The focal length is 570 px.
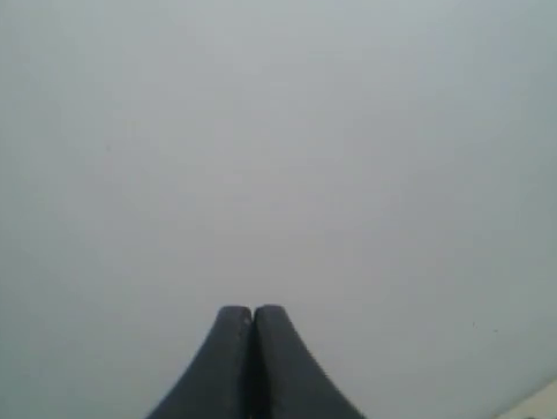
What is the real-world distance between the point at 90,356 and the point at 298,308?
0.255 m

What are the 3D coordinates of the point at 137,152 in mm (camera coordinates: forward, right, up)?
(657, -165, 66)

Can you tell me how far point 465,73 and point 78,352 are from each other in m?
0.551

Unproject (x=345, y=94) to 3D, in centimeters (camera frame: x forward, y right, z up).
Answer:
(65.4, 7.7, 13.3)

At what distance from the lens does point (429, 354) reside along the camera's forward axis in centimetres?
69.7

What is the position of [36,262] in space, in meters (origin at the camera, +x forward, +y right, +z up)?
(0.669, -0.288, -0.063)

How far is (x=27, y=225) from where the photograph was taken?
666 mm

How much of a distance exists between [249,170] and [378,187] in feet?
0.499

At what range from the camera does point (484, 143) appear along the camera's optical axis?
655 mm

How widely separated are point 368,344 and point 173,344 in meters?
0.235

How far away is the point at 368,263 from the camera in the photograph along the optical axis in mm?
684

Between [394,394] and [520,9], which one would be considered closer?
[520,9]

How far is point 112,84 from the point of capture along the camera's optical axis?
0.649m

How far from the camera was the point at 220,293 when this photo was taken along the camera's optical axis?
0.686 meters

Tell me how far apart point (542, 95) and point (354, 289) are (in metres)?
0.302

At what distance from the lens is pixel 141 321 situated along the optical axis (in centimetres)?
67.7

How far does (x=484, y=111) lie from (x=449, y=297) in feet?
0.714

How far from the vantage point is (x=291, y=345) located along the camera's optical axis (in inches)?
3.89

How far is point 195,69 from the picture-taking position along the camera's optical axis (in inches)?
25.65
